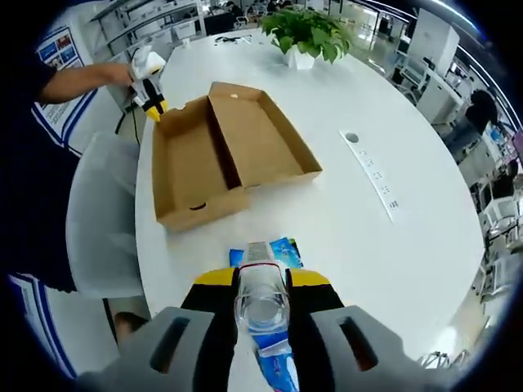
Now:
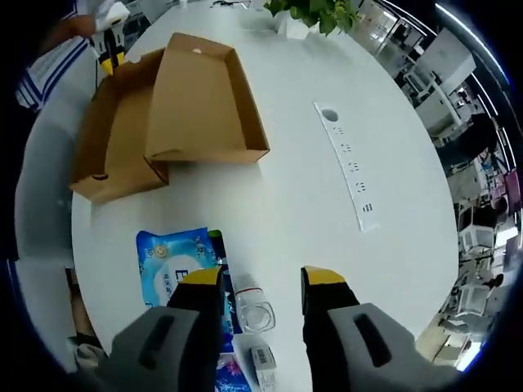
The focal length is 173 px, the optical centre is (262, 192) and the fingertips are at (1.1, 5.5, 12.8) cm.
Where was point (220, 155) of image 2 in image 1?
[288, 180]
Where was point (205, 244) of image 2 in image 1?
[290, 249]
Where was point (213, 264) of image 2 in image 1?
[298, 262]
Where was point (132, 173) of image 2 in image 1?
[227, 201]
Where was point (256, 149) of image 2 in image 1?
[311, 171]
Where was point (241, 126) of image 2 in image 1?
[293, 155]
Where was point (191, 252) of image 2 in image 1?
[280, 257]
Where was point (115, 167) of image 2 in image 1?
[208, 197]
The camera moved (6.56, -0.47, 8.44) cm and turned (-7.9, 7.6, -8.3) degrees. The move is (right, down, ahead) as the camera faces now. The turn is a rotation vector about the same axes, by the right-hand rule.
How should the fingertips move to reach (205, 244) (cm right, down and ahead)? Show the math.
In image 1: (290, 249)
Lens distortion: too large to triangulate
Depth by eye ≈ 19.1 cm
Right of the camera ≈ -6.7 cm
Down from the camera ≈ 6.2 cm
Offset = (right, down, depth) − fingertips = (-6.7, 6.2, 19.1) − (1.1, 5.5, 12.8) = (-7.8, 0.7, 6.3) cm
Would the fingertips close on that exact spot? no
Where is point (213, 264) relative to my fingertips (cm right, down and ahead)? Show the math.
In image 1: (298, 262)
Lens distortion: too large to triangulate
Depth by eye ≈ 18.4 cm
Right of the camera ≈ -5.7 cm
Down from the camera ≈ 8.4 cm
Offset = (right, down, depth) − fingertips = (-5.7, 8.4, 18.4) − (1.1, 5.5, 12.8) = (-6.8, 2.9, 5.6) cm
Would the fingertips close on that exact spot? no
